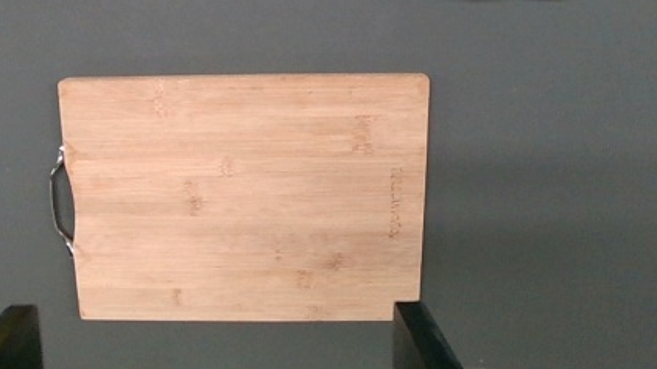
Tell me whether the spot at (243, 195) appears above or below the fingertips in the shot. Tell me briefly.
The spot at (243, 195) appears above the fingertips in the shot.
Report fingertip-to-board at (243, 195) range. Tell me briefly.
Approximately 39.5 centimeters.
